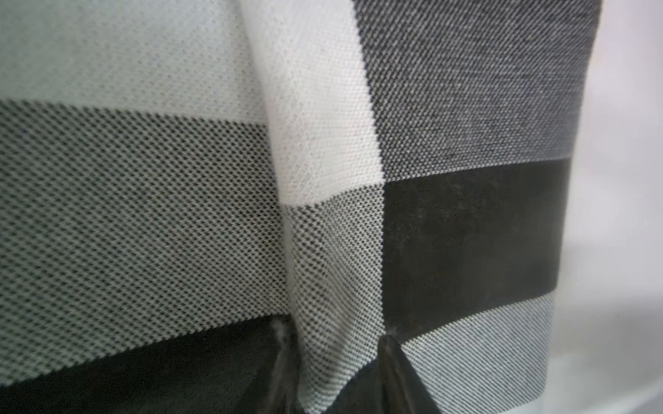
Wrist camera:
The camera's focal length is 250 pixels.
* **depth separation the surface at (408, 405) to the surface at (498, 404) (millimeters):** 91
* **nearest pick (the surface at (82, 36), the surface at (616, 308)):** surface at (82, 36)
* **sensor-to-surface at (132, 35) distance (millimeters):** 71
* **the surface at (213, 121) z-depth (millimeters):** 83
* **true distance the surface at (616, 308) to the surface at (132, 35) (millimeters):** 412
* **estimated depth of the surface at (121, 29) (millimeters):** 70
